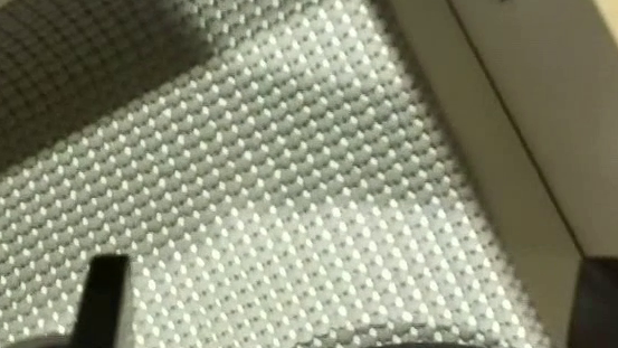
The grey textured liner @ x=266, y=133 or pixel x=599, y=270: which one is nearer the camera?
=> Pixel x=599, y=270
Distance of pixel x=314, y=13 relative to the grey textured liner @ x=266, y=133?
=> 0.037 m
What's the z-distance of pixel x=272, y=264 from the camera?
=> 0.242 m
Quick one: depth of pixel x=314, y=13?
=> 0.243 m
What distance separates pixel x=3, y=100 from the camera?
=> 0.238 m
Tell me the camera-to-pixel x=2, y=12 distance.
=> 0.212 m
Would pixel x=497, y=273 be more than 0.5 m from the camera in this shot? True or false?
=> False
